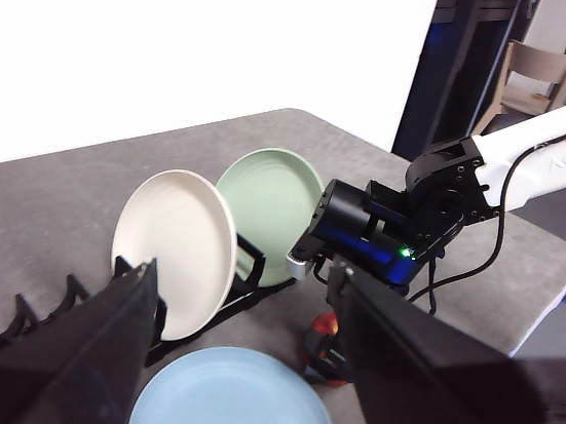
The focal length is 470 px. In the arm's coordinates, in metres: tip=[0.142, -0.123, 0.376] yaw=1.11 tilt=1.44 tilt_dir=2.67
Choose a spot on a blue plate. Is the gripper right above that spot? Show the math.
Blue plate: pixel (228, 387)
Going straight down, the gripper lands: below the image
Gap right in the image ~ 0.032 m
Gap up in the image ~ 0.249 m
Image right, in the arm's axes = (cos(yaw), sin(yaw)) = (cos(1.11), sin(1.11)) = (0.445, 0.896)
Image up, in the arm's axes = (-sin(yaw), cos(yaw)) = (-0.896, 0.445)
Move = gap right * image right + gap up * image up = 0.032 * (0.445, 0.896) + 0.249 * (-0.896, 0.445) = (-0.209, 0.139) m
New position = tip + move = (0.142, -0.123) + (-0.209, 0.139) = (-0.067, 0.016) m
Length of the move = sqrt((-0.209)**2 + 0.139**2) = 0.251 m
Lined up (within 0.02 m)? 0.251 >= 0.02, so no
